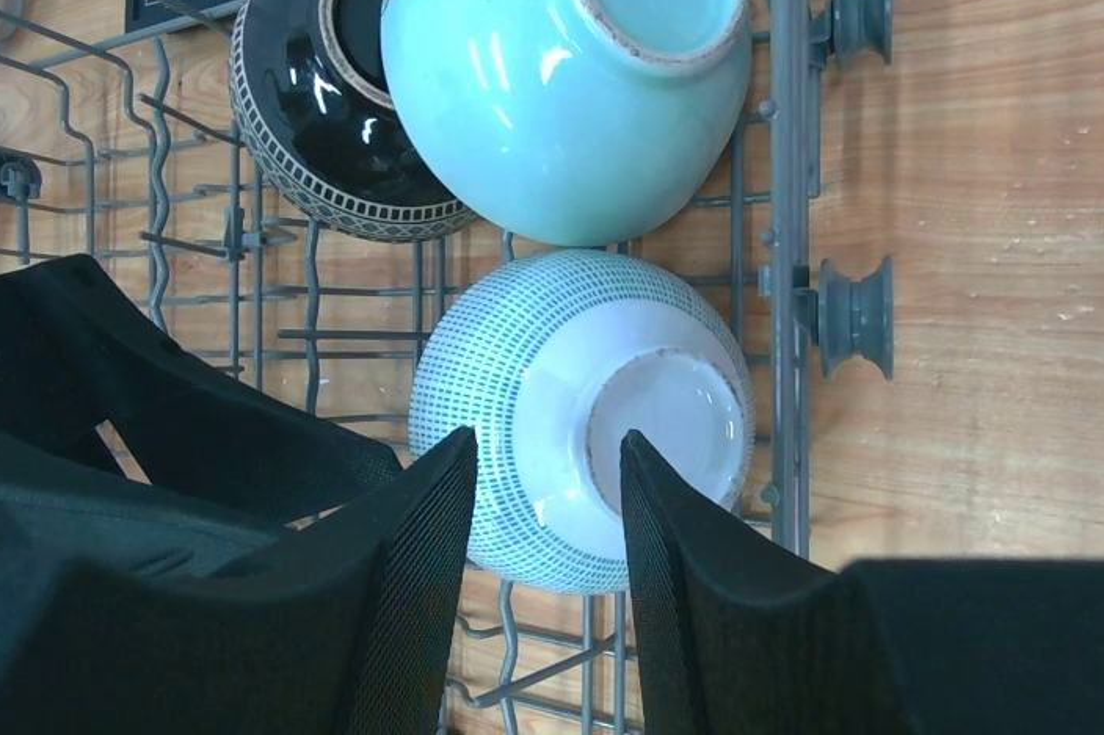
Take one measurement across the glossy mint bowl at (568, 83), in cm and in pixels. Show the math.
Actual span ≈ 9.8 cm
Opposite edges: (400, 114), (737, 114)
Span in the image = 737 − 400 = 337 px
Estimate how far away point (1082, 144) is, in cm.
20.2
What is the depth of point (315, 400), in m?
0.34
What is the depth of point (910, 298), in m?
0.22
